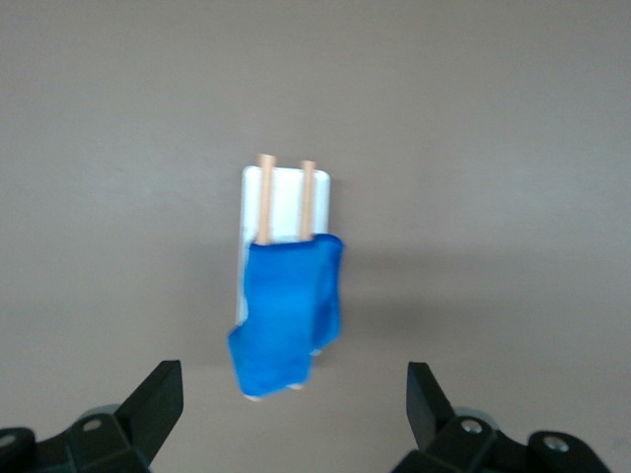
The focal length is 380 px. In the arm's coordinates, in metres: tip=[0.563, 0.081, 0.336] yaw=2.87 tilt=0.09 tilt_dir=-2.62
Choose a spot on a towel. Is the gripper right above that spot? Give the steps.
Towel: pixel (289, 310)
Spot straight below the gripper: (295, 297)
Offset right in the picture ≈ -0.006 m
Offset up in the picture ≈ -0.013 m
Picture right, in the arm's axes = (cos(yaw), sin(yaw)) = (cos(2.87), sin(2.87)) = (-0.963, 0.268)
Picture up, in the arm's axes = (-sin(yaw), cos(yaw)) = (-0.268, -0.963)
Move = offset right · picture right + offset up · picture up = -0.006 · (-0.963, 0.268) + (-0.013) · (-0.268, -0.963) = (0.009, 0.011) m
Goal = tip + move = (0.563, 0.081) + (0.009, 0.011) = (0.572, 0.092) m
Length of the move = √(0.009² + 0.011²) = 0.014 m
Lined up (within 0.02 m)? 0.014 < 0.02, so yes
